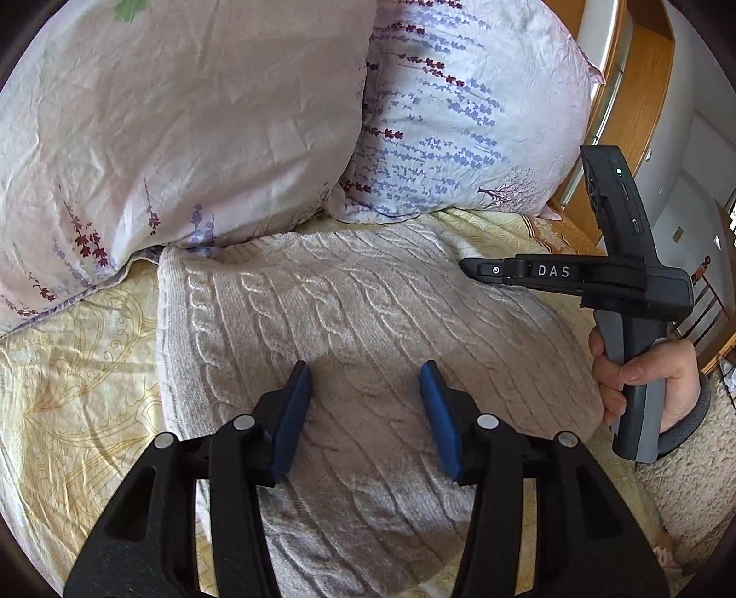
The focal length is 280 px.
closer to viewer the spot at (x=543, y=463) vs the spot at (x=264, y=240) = spot at (x=543, y=463)
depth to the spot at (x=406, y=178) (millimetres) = 271
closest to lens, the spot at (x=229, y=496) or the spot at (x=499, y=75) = spot at (x=229, y=496)
